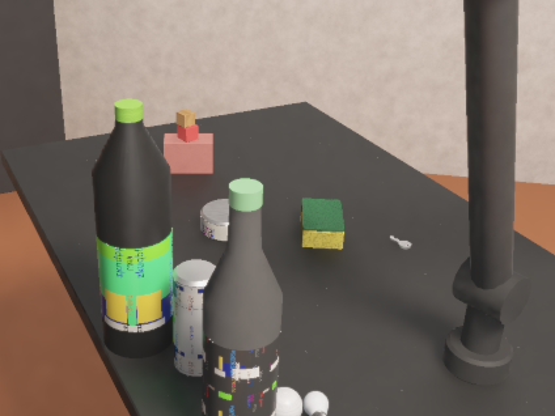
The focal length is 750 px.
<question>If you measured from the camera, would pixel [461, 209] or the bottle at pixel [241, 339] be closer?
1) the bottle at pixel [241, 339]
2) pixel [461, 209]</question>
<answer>1</answer>
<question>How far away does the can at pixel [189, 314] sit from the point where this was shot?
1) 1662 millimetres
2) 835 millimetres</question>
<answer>2</answer>
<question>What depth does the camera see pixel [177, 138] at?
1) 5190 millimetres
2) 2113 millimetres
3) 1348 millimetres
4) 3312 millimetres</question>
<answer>3</answer>
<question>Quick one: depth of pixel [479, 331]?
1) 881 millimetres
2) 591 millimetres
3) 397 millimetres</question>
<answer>1</answer>
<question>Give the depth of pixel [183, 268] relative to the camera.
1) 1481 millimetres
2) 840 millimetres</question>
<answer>2</answer>
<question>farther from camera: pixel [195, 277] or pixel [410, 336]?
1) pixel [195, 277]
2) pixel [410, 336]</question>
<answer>2</answer>
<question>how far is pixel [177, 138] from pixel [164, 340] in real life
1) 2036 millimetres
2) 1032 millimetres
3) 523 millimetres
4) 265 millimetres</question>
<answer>3</answer>
